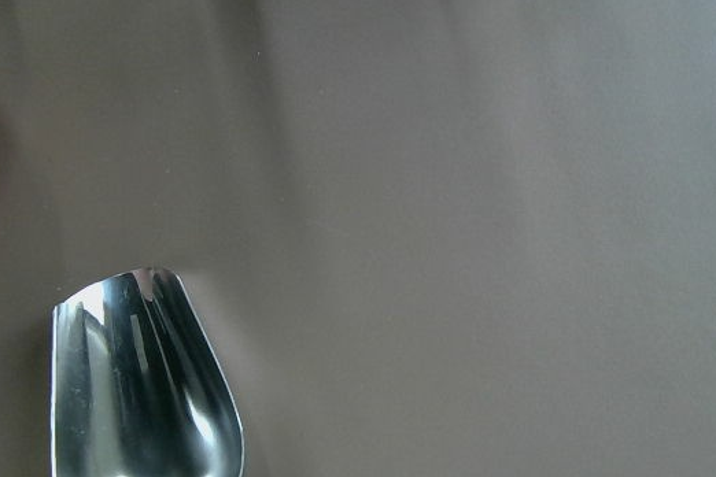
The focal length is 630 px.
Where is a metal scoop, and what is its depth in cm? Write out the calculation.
Pixel: (146, 447)
Edges: (51, 439), (242, 439)
Span in pixels = 242 − 51 = 191 px
Real span ≈ 9.8 cm
Distance = focal length × real span / span in pixels = 630 × 9.8 / 191 = 32.3 cm
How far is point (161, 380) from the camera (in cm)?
33.1
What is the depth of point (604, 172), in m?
0.351
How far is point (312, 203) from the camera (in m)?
0.354
